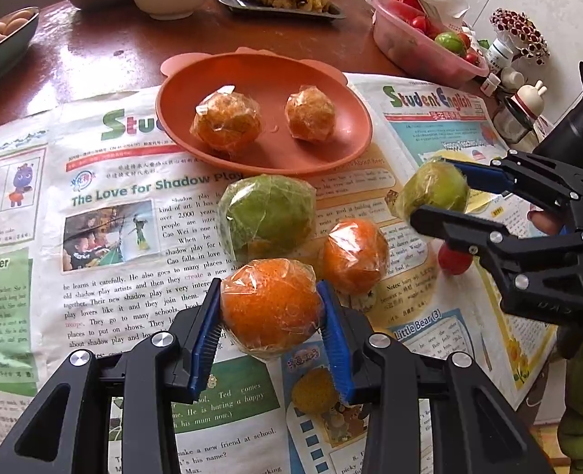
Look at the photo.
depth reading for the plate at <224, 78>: 20 centimetres
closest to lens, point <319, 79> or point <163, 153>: point <163, 153>
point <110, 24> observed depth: 24 centimetres
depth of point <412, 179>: 15 centimetres
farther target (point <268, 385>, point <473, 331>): point <473, 331>
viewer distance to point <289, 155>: 19 centimetres
